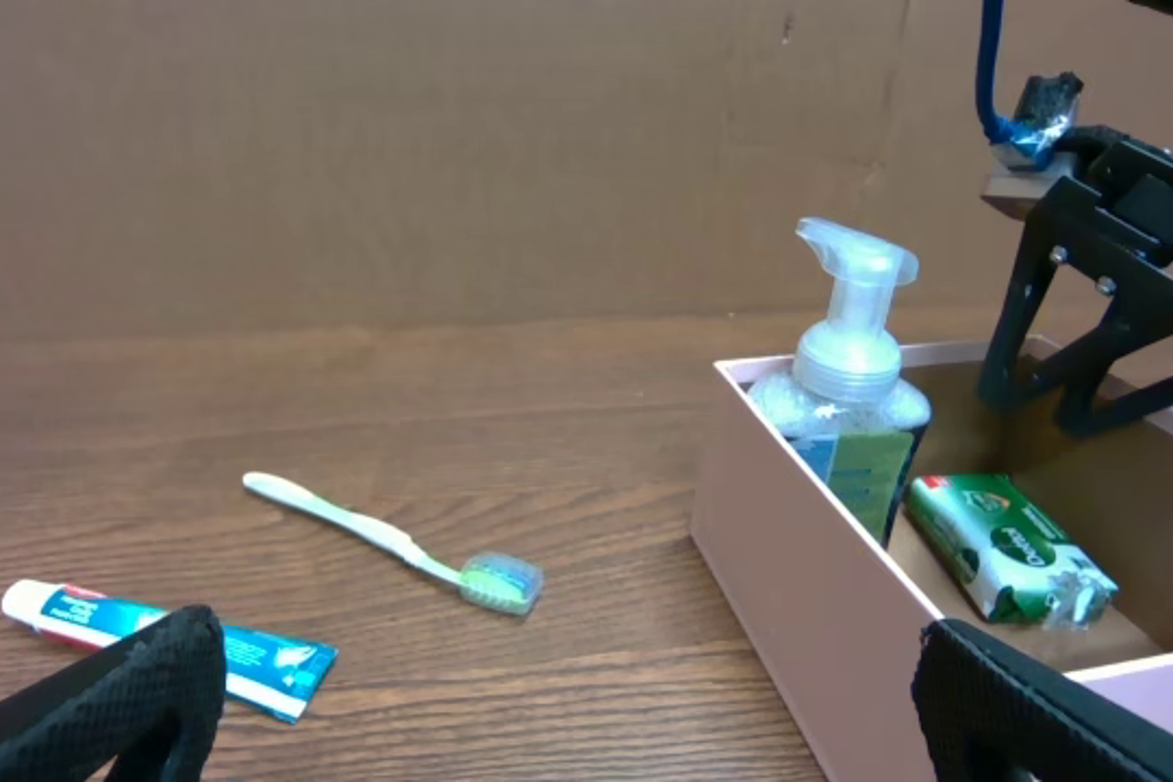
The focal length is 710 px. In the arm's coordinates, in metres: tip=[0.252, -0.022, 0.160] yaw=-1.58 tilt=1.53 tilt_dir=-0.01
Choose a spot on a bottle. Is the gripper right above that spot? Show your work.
Bottle: at (841, 405)
Going straight down, the gripper lands: below the picture
Error right in the picture ≈ 0.114 m
Error up in the picture ≈ 0.190 m
Picture right, in the arm's axes = (cos(yaw), sin(yaw)) = (cos(-1.58), sin(-1.58)) = (-0.009, -1.000)
Picture up, in the arm's axes = (-sin(yaw), cos(yaw)) = (1.000, -0.009)
Move = error right · picture right + error up · picture up = 0.114 · (-0.009, -1.000) + 0.190 · (1.000, -0.009) = (0.189, -0.116) m
Target = tip + move = (0.252, -0.022) + (0.189, -0.116) = (0.441, -0.138) m
Length of the move = √(0.189² + (-0.116)²) = 0.222 m
Lined up (within 0.02 m)? 0.222 ≥ 0.02, so no
